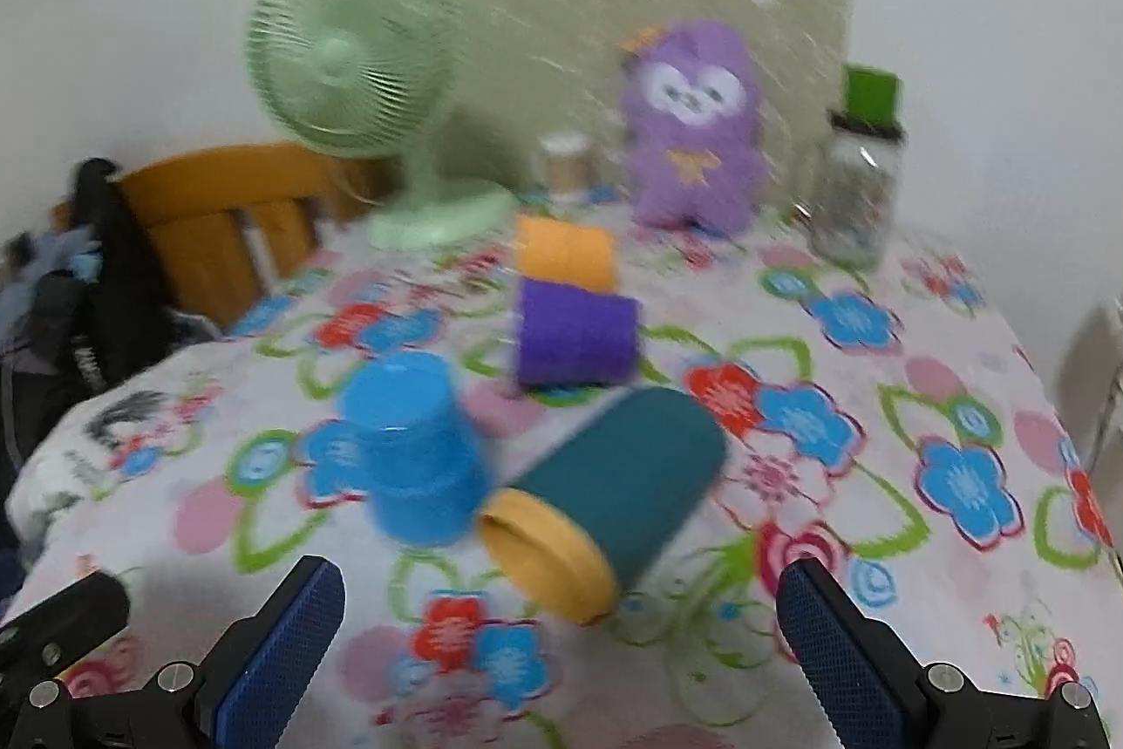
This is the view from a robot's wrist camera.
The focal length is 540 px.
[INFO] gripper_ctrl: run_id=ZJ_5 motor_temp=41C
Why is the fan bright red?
The fan isn't red; it is pale green.
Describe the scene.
A table with a colourful floral cloth holds several cup-like objects, some standing and some lying on their sides. Behind them are a fan, a plush toy and a jar, with a wooden chair off to the left. Two dark gripper fingers reach in from the bottom of the view.
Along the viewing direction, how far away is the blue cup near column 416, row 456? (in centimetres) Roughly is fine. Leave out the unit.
22
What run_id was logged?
The logged run_id is ZJ_5.
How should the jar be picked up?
Grip the clear body gently but firmly from both sides and keep it upright, since it may be breakable.
